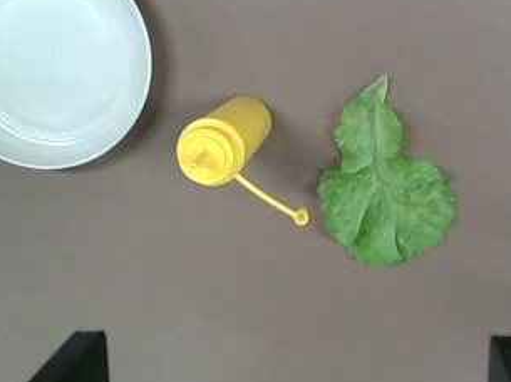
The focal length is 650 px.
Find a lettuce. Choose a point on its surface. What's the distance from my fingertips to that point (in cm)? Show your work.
Where the fingertips would meet: pixel (305, 351), depth ≈ 16.4 cm
Lettuce: pixel (381, 190), depth ≈ 57.5 cm
Forward = object depth - fingertip depth = 57.5 - 16.4 = 41.1 cm
Right of the fingertips ≈ 4.0 cm
Down from the fingertips ≈ 0.7 cm
Straight-line distance = sqrt(forward^2 + right^2 + down^2) = sqrt(41.1^2 + 4.0^2 + 0.7^2) = 41.3 cm
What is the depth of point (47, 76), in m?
0.579
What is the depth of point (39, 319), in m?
0.624
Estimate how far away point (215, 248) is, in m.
0.607
